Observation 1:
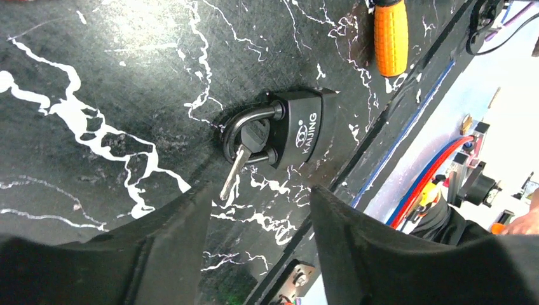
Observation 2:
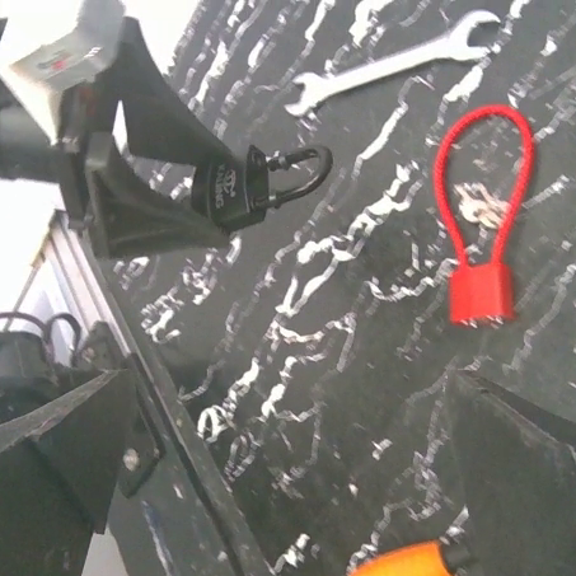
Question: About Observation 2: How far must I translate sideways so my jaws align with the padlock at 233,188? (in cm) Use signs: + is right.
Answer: -3.7

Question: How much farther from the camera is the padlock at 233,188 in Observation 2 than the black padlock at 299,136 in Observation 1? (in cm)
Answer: 17.6

